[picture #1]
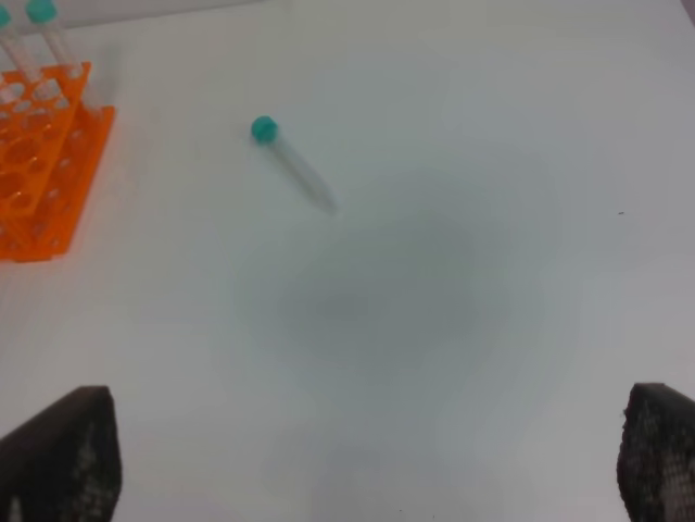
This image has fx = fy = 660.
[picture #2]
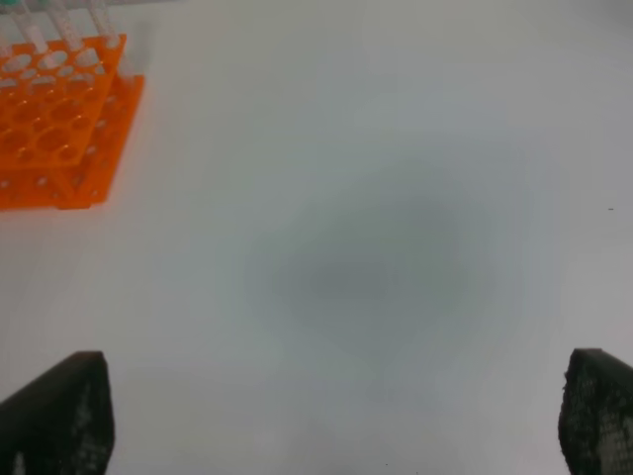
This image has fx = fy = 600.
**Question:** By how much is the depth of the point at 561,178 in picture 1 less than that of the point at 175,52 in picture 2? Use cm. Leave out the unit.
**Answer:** 14

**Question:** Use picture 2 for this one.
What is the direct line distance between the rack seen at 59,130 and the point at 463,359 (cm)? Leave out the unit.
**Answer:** 36

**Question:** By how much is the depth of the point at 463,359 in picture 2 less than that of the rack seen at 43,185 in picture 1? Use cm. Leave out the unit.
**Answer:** 8

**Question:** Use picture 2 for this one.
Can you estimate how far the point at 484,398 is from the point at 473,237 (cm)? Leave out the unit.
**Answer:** 13

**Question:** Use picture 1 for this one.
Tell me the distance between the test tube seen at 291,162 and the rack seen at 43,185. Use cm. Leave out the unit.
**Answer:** 19

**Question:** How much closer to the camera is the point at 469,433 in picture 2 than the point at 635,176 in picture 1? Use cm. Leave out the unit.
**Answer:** 13

